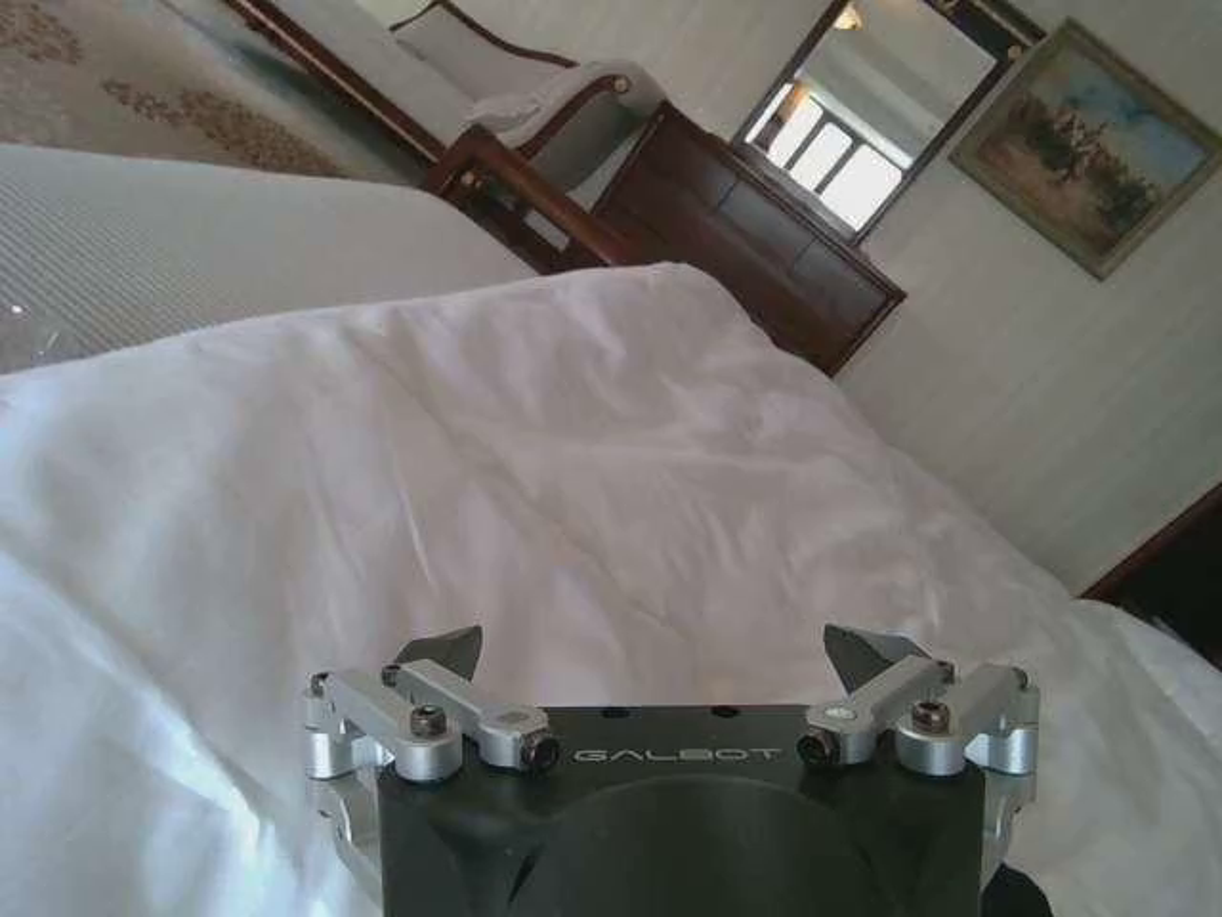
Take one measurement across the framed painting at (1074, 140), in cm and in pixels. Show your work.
True size: about 80.8 cm
Edges: (1007, 86), (1168, 215)
Apparent size = sqrt((1168 - 1007)^2 + (215 - 86)^2) = 206 px
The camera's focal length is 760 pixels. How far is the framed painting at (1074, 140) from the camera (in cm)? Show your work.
Distance = focal length * true size / apparent size = 760 * 80.8 / 206 = 298.1 cm
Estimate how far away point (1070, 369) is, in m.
3.17
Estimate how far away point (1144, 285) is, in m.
3.02
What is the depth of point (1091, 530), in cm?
332.5
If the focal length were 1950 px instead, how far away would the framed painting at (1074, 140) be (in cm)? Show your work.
Distance = focal length * true size / apparent size = 1950 * 80.8 / 206 = 764.9 cm
